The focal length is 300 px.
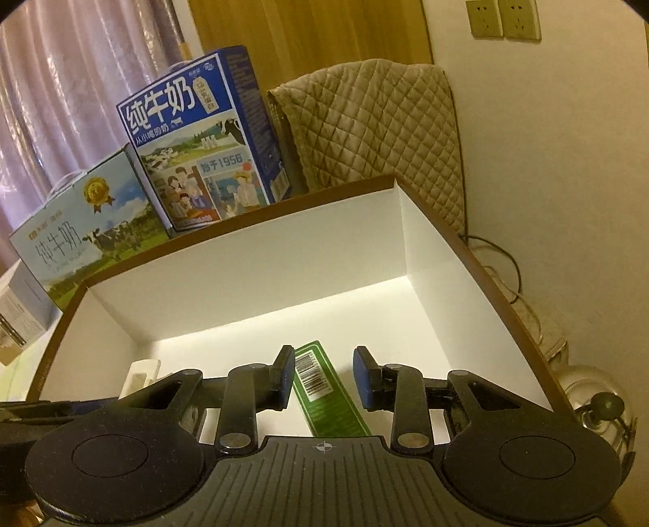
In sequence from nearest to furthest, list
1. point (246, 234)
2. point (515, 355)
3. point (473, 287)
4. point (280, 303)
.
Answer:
point (515, 355), point (473, 287), point (246, 234), point (280, 303)

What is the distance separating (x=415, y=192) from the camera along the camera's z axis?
224 millimetres

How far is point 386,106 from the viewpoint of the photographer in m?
0.551

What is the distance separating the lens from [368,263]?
298mm

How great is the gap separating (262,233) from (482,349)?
0.643 ft

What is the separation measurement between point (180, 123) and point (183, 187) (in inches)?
4.70

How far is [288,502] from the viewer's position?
0.134 feet

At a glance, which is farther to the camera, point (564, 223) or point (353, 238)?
point (564, 223)

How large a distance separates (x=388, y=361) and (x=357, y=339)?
1.49 inches

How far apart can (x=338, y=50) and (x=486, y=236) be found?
587 millimetres

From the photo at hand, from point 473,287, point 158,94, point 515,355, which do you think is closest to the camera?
point 515,355

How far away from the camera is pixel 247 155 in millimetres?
417

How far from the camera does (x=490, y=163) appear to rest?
598 mm

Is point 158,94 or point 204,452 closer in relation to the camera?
point 204,452

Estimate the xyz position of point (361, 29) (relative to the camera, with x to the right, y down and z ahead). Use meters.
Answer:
(0.080, -0.529, 0.477)

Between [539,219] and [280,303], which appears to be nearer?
[280,303]

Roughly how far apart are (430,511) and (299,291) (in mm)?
277

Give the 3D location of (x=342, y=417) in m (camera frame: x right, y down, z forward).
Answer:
(0.011, 0.081, 0.165)

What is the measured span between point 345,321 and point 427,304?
8.0 centimetres

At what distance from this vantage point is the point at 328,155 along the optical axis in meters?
0.557

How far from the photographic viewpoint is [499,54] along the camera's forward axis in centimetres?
40.0

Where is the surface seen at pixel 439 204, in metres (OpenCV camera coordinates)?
(0.291, -0.189, 0.712)

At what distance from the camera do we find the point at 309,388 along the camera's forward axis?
0.609ft
